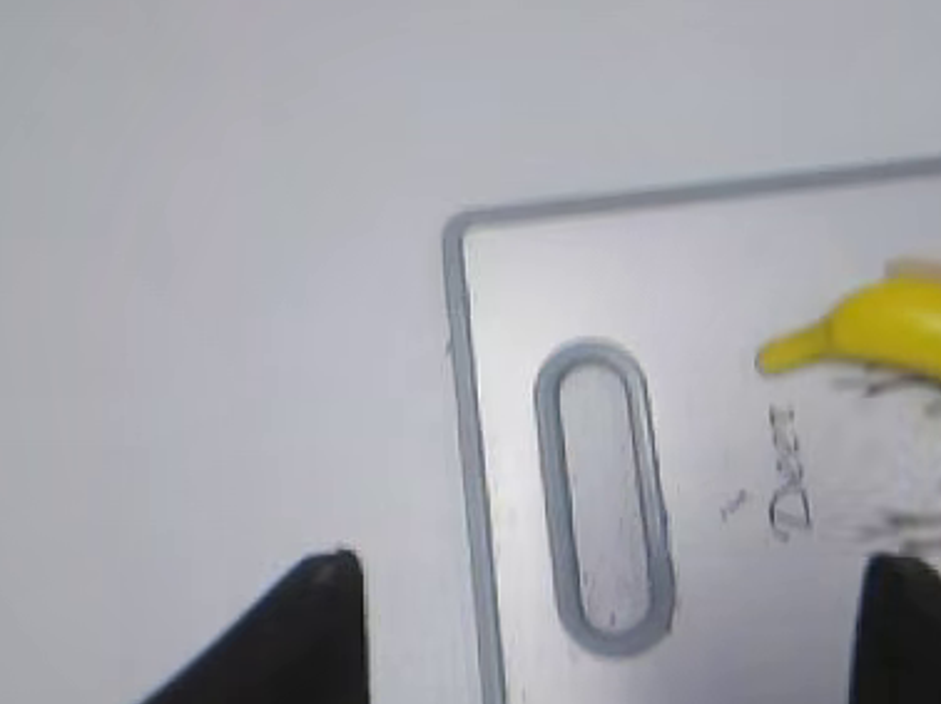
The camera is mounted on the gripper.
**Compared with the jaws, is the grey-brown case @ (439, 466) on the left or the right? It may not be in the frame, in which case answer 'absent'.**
absent

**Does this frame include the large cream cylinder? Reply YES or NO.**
NO

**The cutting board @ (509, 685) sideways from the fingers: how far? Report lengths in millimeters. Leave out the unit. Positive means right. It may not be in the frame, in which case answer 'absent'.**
-30

